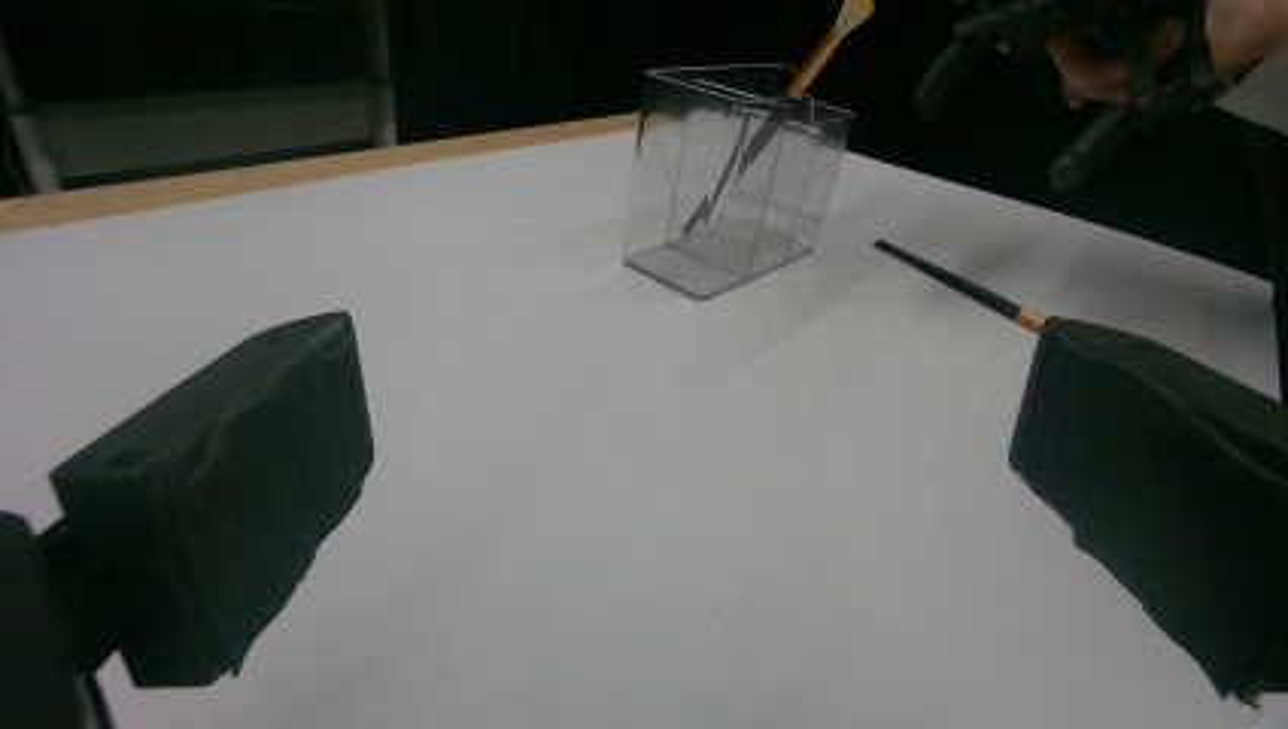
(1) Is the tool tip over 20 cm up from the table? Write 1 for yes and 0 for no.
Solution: 0
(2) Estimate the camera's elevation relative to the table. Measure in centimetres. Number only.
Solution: 15.8
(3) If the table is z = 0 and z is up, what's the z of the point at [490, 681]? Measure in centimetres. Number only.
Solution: 0.0
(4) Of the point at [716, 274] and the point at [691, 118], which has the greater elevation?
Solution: point at [691, 118]
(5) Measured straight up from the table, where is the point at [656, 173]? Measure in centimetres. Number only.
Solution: 5.7
